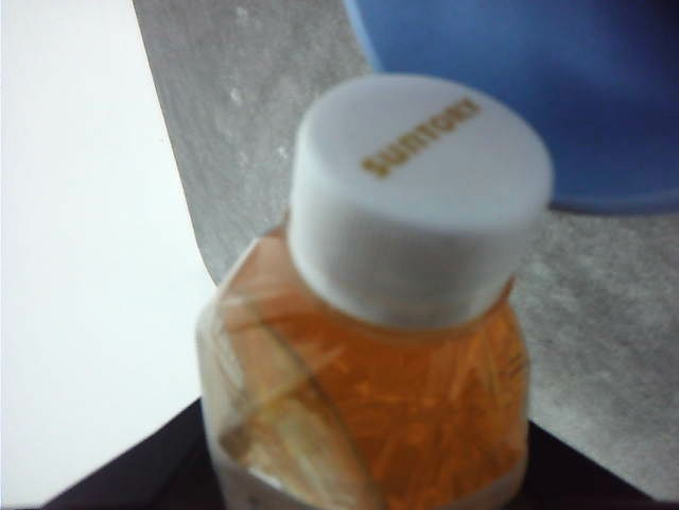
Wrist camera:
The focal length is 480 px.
the point at x=186, y=334 depth (from camera): 86.1 cm
estimated depth of the point at x=40, y=398: 73.4 cm
depth reading for the point at x=17, y=267: 58.4 cm
3D distance between the point at x=292, y=204 and the point at x=107, y=368: 75.7 cm
estimated 3D distance, the point at x=40, y=398 to the point at x=428, y=126: 83.3 cm
the point at x=428, y=126 depth: 9.9 cm
the point at x=107, y=368 depth (from camera): 78.9 cm
the point at x=292, y=204 camera range: 16.0 cm
